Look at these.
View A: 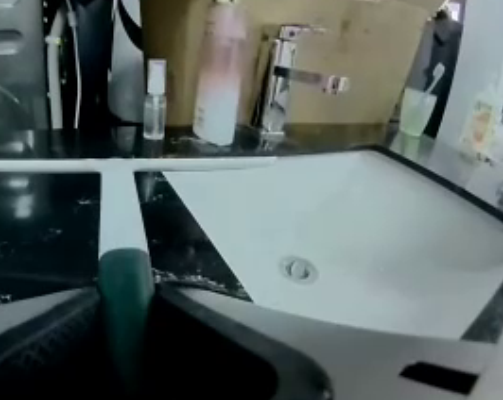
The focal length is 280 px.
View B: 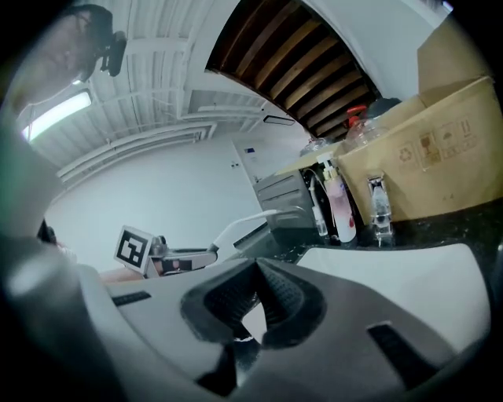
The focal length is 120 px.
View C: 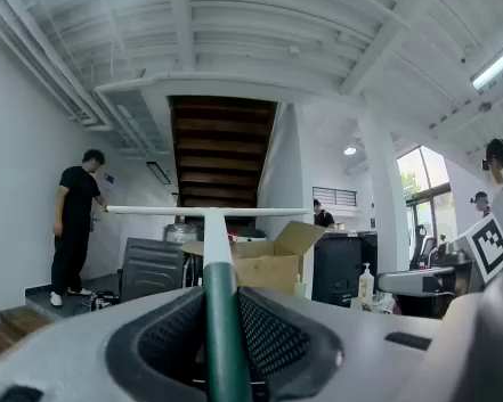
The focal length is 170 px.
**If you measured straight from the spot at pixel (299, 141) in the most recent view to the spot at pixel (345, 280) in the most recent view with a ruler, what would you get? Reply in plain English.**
As the crow flies, the spot at pixel (299, 141) in the most recent view to the spot at pixel (345, 280) in the most recent view is 140.4 centimetres.

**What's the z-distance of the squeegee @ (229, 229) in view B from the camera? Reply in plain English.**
The estimated depth of the squeegee @ (229, 229) in view B from the camera is 26.3 centimetres.

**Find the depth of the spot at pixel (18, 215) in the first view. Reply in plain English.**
By my estimate, the spot at pixel (18, 215) in the first view is 17.0 centimetres from the camera.

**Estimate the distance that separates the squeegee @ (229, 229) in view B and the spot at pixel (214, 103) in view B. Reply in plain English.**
The Euclidean distance from the squeegee @ (229, 229) in view B to the spot at pixel (214, 103) in view B measures 214.6 centimetres.

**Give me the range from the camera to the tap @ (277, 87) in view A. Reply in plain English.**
The tap @ (277, 87) in view A appears at a camera distance of 42.9 centimetres.

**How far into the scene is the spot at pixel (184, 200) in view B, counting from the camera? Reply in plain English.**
The z-distance from the camera to the spot at pixel (184, 200) in view B is 187.1 centimetres.

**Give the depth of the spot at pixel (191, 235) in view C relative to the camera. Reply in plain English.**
The z-distance from the camera to the spot at pixel (191, 235) in view C is 211.4 centimetres.

